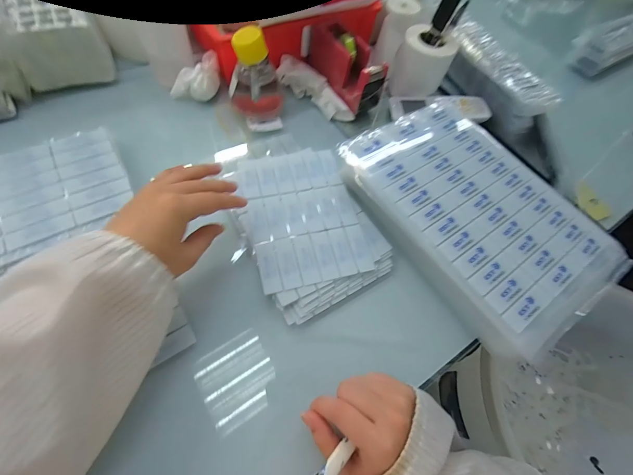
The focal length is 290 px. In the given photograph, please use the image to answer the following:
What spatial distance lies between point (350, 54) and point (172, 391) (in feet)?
1.545

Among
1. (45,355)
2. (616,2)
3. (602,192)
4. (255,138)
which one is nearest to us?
(45,355)

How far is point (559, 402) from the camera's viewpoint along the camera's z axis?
2.694ft

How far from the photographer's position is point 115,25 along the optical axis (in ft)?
1.477

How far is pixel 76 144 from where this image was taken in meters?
0.354

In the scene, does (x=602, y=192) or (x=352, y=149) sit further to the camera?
(x=602, y=192)

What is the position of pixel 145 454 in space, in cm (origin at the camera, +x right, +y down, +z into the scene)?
(-15.2, 19.3, 25.9)

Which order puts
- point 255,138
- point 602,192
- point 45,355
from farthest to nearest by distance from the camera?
1. point 602,192
2. point 255,138
3. point 45,355

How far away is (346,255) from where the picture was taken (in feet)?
1.126

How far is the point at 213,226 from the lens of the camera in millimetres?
293

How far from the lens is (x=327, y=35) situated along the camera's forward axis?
1.428 ft

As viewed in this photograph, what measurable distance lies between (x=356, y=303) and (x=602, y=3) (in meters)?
1.168

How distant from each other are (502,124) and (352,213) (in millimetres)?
312

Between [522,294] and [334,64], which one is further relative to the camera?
[334,64]

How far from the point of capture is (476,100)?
0.483m

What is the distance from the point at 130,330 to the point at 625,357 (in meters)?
0.998

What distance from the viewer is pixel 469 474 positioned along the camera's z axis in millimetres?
257

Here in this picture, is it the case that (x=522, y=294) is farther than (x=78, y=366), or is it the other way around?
(x=522, y=294)

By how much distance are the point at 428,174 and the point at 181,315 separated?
0.323 m

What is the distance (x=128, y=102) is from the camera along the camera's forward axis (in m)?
0.494

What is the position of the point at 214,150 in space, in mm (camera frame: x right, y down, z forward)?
(-206, -175, 589)

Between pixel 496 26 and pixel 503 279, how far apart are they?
1.273 m

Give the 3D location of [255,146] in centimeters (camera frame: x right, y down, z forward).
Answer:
(-8.6, -12.8, 41.2)
